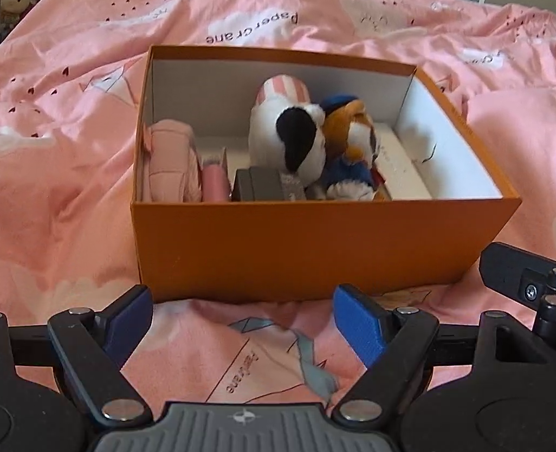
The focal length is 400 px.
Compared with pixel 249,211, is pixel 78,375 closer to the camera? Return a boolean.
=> true
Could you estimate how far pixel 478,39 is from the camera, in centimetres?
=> The range from the camera to pixel 478,39 is 85.0 centimetres.
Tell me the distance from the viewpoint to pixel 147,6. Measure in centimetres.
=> As far as I can tell, pixel 147,6 is 79.7 centimetres from the camera.
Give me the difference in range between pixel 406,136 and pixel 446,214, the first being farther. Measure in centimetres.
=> Relative to the camera, pixel 406,136 is deeper than pixel 446,214 by 17.8 centimetres.
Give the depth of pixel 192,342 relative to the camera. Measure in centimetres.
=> Looking through the camera, pixel 192,342 is about 23.4 centimetres away.
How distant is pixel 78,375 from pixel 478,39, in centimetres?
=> The 3D distance between pixel 478,39 and pixel 78,375 comes to 108.1 centimetres.
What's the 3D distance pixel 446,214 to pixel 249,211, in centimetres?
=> The 3D distance between pixel 446,214 and pixel 249,211 comes to 13.4 centimetres.
